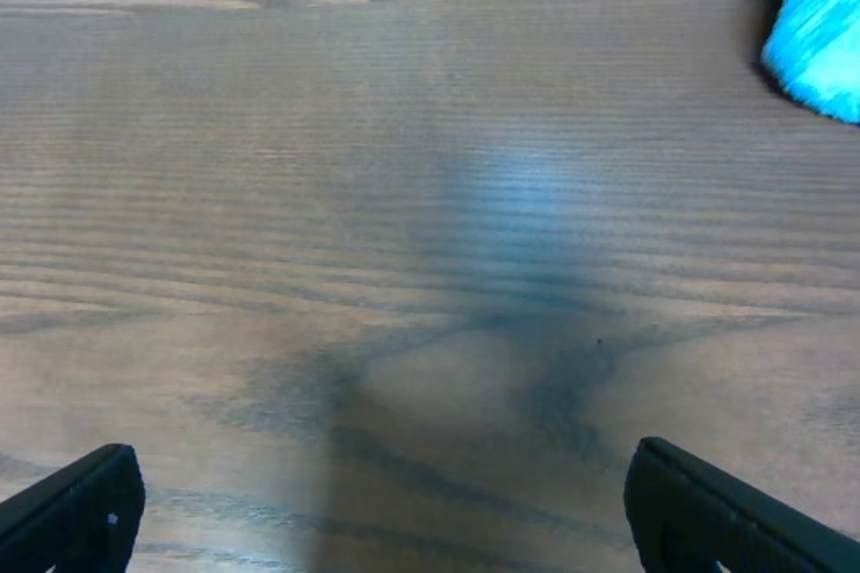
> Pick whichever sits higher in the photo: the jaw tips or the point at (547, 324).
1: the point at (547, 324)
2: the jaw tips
1
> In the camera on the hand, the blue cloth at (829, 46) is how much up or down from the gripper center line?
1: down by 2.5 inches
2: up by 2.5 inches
2
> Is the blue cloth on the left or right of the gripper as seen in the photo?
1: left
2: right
2
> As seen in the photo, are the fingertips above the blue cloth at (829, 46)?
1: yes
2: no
2
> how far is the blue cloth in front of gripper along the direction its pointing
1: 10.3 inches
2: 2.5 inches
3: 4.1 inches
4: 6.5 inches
4
